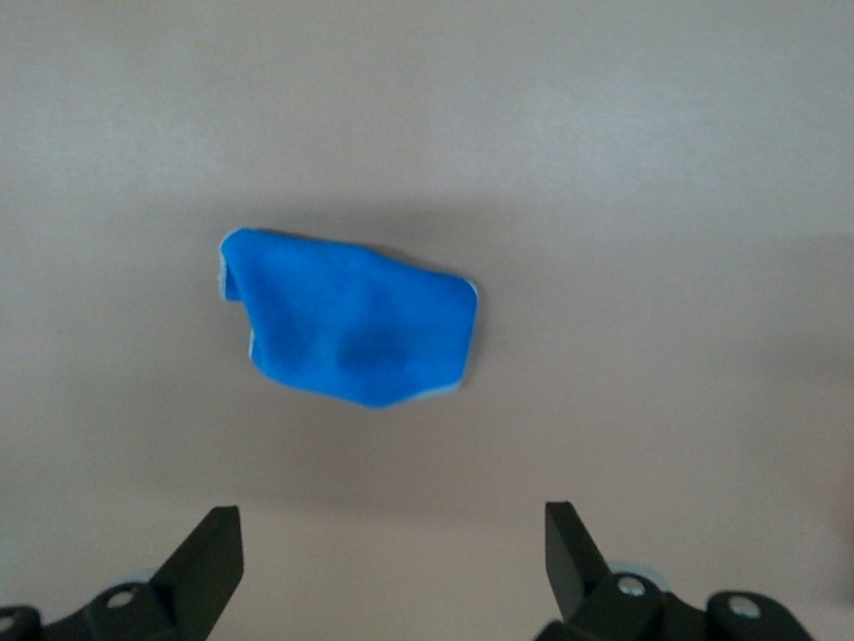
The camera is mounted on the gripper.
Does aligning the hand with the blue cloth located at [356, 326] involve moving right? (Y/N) N
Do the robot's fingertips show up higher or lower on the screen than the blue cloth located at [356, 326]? lower
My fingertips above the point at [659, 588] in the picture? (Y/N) Y
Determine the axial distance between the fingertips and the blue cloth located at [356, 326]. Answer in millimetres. 277
